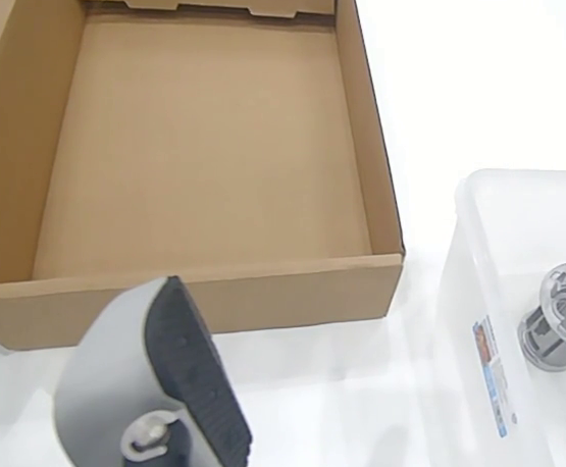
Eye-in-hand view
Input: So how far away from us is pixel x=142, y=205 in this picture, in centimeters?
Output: 36.2 cm
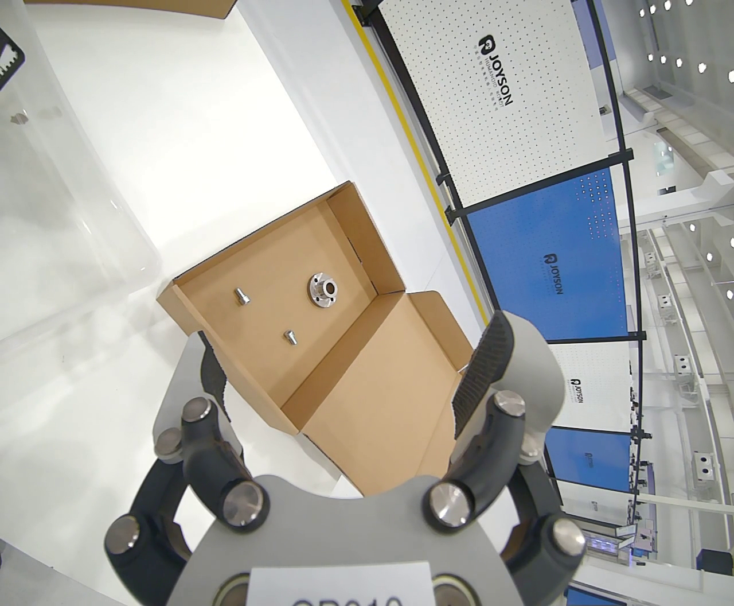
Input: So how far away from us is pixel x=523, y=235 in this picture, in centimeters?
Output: 188.3 cm
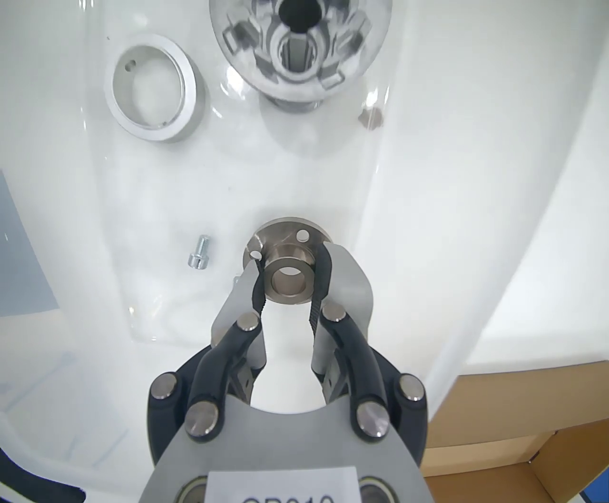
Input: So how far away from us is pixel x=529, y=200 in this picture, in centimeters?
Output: 15.1 cm
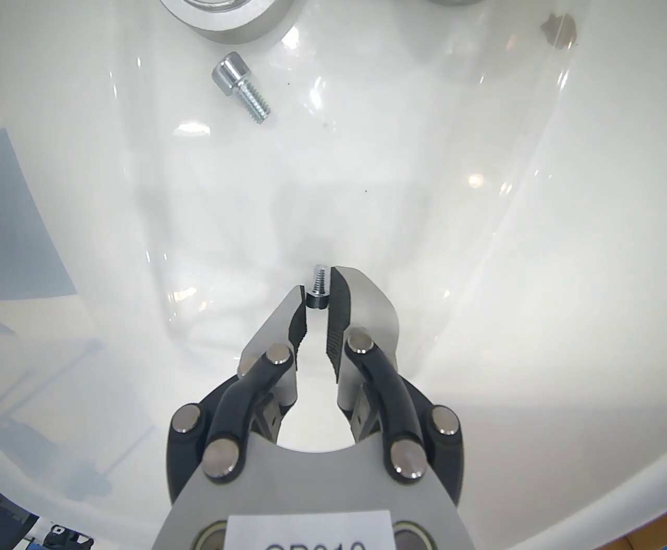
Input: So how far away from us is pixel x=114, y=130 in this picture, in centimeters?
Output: 10.7 cm
